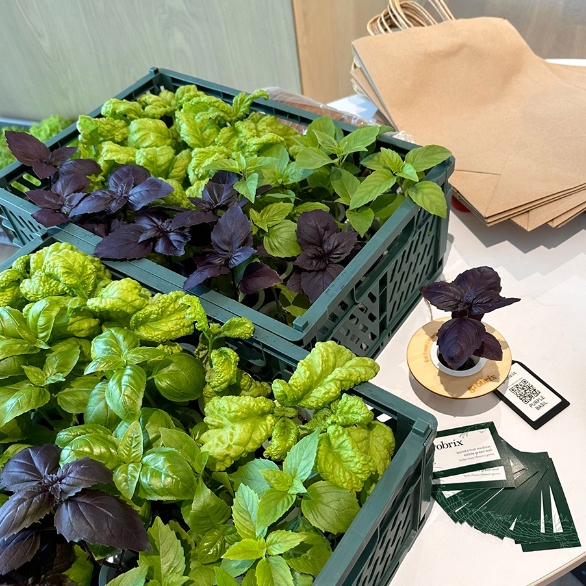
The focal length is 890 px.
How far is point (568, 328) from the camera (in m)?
1.006
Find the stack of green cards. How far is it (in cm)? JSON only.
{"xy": [501, 489], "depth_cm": 88.7}
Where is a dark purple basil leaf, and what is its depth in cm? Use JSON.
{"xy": [101, 522], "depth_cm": 71.1}
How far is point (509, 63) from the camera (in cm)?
124.1
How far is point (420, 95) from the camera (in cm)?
122.7
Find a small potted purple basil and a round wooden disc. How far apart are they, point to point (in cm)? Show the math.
Small potted purple basil: at (466, 319), depth ≈ 85.8 cm
Round wooden disc: at (447, 380), depth ≈ 92.8 cm
Gap in the image plane ≈ 6.4 cm
Depth gap = 92.8 - 85.8 = 7.0 cm
Distance = √(gap in the image plane² + depth gap²) = √(6.4² + 7.0²) = 9.5 cm
